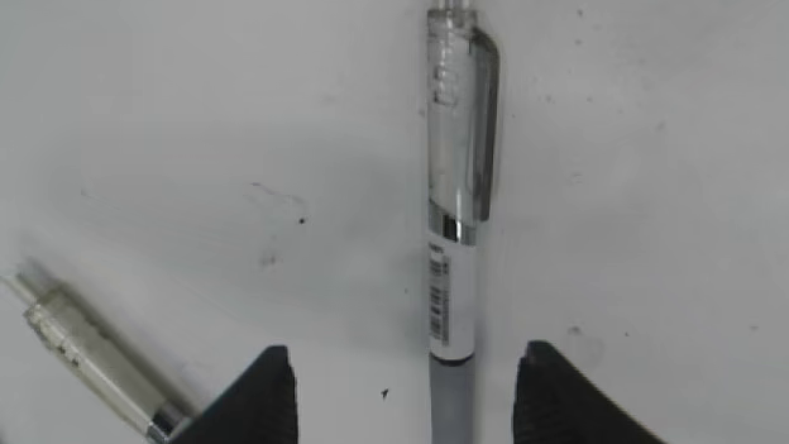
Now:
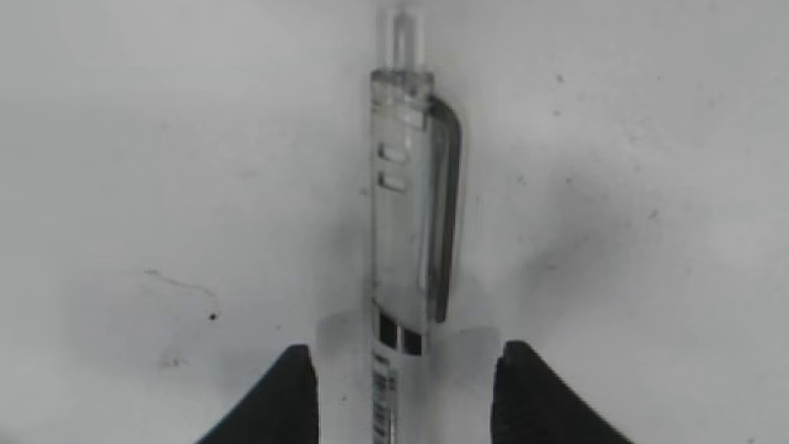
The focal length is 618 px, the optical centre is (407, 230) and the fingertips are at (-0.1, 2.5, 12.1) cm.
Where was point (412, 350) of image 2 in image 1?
[462, 240]
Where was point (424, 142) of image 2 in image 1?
[469, 65]
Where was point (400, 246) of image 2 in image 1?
[451, 152]
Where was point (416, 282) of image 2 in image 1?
[465, 183]
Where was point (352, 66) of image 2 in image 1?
[410, 10]
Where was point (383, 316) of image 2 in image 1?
[438, 211]
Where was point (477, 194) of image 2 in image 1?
[513, 111]
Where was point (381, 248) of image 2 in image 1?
[435, 155]
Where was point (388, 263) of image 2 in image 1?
[441, 167]
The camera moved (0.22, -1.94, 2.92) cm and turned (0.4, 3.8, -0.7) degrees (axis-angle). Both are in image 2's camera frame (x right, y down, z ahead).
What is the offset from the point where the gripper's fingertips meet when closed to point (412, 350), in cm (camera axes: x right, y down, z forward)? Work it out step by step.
Same point in image 1: (462, 240)
Lens distortion: small
With the camera's turn undone = (462, 240) rotated by (-0.4, -3.8, 0.7) degrees = (421, 245)
Shift in y = 245 − 350 = -105 px
Pixels from centre = 245 − 230 = 15 px
Depth = (focal length × move down − pixels from centre × move ahead) ÷ shift = (618 × (-1.94) − 15 × 2.92) ÷ (-105) = (-1198.92 − 43.8) ÷ (-105) = -1242.72 ÷ (-105) = 11.8 cm
Right of the camera = (x − centre x) × depth ÷ focal length = (412 − 407) × 11.8 ÷ 618 = 0.1 cm
Down from the camera = (y − centre y) × depth ÷ focal length = (350 − 230) × 11.8 ÷ 618 = 2.3 cm
Offset = (right, down, depth) − fingertips = (0.1, 2.3, 11.8) − (-0.1, 2.5, 12.1) = (0.2, -0.2, -0.3) cm
Between the fingers? yes
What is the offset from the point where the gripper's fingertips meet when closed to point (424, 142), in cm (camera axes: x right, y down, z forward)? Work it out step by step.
Same point in image 1: (469, 65)
Lens distortion: small
With the camera's turn undone = (469, 65) rotated by (-0.4, -3.8, 0.7) degrees = (430, 71)
Shift in y = 71 − 142 = -71 px
Pixels from centre = 71 − 230 = -159 px
Depth = (focal length × move down − pixels from centre × move ahead) ÷ shift = (618 × (-1.94) − (-159) × 2.92) ÷ (-71) = (-1198.92 − (-464.28)) ÷ (-71) = -734.64 ÷ (-71) = 10.3 cm
Right of the camera = (x − centre x) × depth ÷ focal length = (424 − 407) × 10.3 ÷ 618 = 0.3 cm
Down from the camera = (y − centre y) × depth ÷ focal length = (142 − 230) × 10.3 ÷ 618 = -1.5 cm
Offset = (right, down, depth) − fingertips = (0.3, -1.5, 10.3) − (-0.1, 2.5, 12.1) = (0.4, -4.0, -1.8) cm
Between the fingers? no
